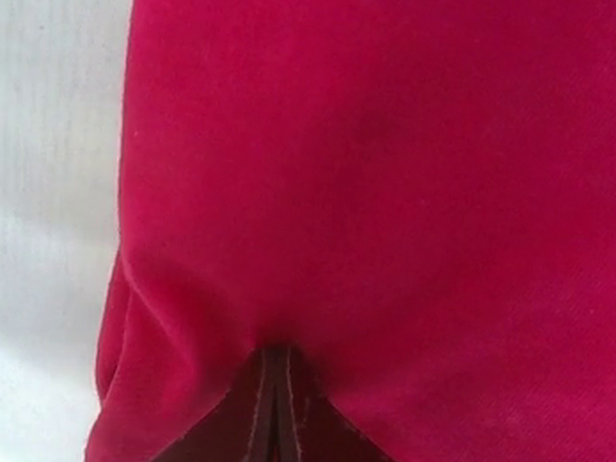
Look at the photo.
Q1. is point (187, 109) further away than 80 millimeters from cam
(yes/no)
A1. yes

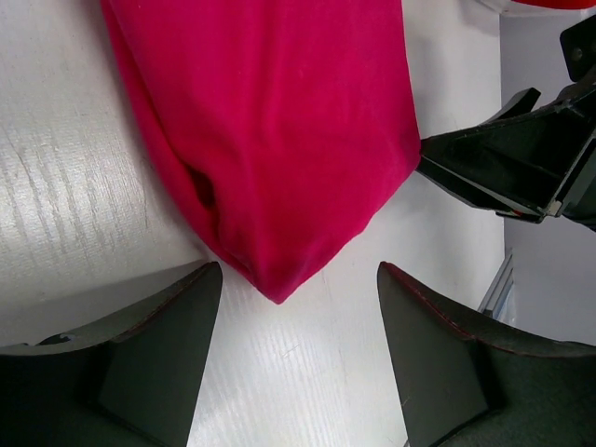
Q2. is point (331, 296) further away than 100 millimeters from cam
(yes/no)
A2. yes

